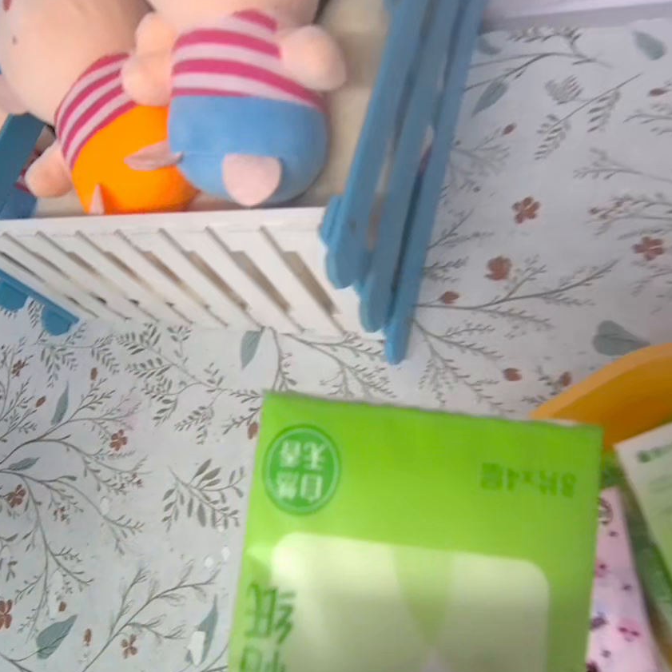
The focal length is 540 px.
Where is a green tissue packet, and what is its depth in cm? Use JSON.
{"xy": [412, 607], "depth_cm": 7.5}
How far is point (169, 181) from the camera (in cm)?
30.7
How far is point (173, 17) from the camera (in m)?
0.277
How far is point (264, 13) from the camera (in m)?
0.267
